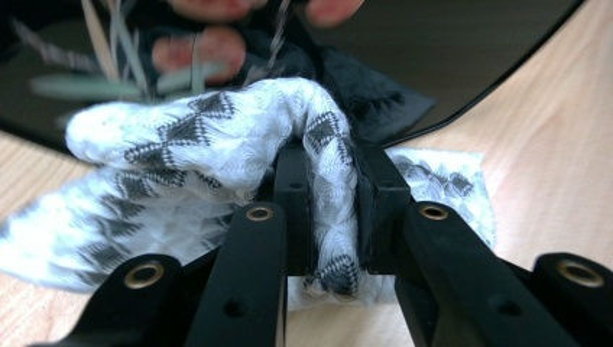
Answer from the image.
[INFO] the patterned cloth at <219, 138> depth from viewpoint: 8.5 cm
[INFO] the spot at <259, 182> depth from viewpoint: 9.3 cm
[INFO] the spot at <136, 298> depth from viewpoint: 5.3 cm
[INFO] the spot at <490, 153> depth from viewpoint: 14.0 cm
